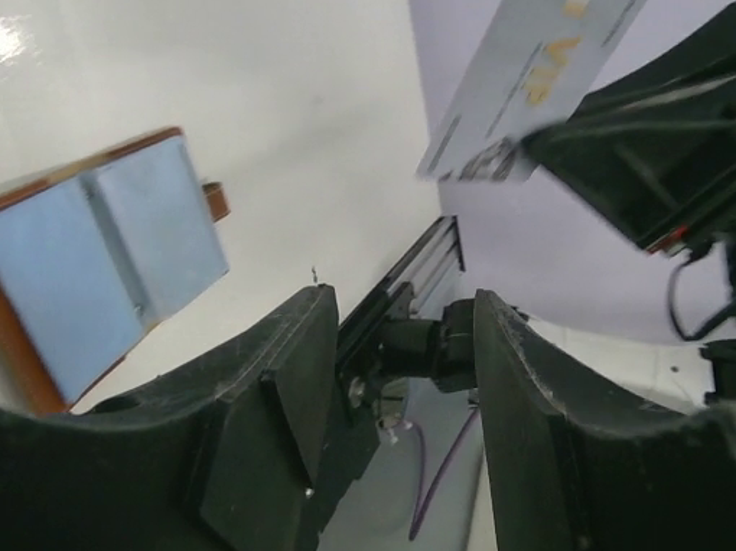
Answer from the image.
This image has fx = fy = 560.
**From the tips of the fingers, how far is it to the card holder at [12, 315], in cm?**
20.1 cm

